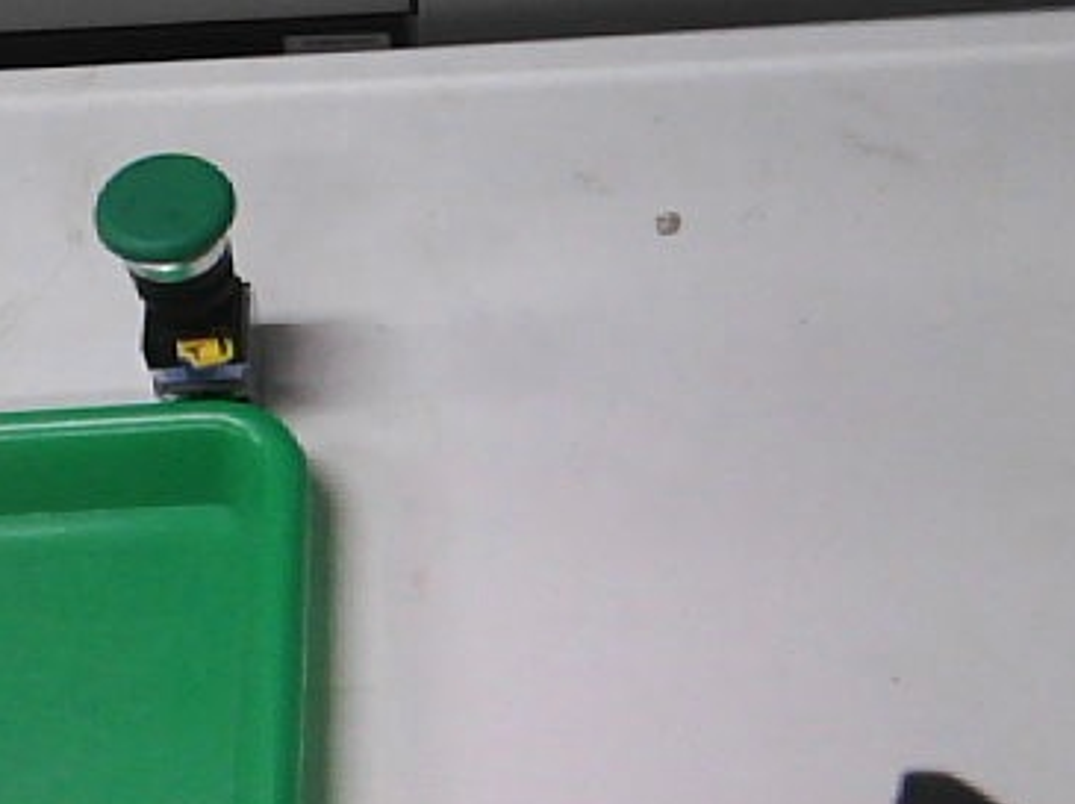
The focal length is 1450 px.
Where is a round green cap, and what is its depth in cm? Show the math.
Position in the image: (166, 210)
Endpoints: (95, 209), (234, 209)
Size in the image = 234 - 95 = 139 px
Actual size ≈ 3.7 cm
Distance = focal length * actual size / size in the image = 1450 * 3.7 / 139 = 38.6 cm
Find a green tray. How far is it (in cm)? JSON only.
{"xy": [27, 622], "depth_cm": 40.8}
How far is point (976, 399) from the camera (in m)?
0.427
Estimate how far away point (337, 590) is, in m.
0.406
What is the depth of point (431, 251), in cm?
47.4
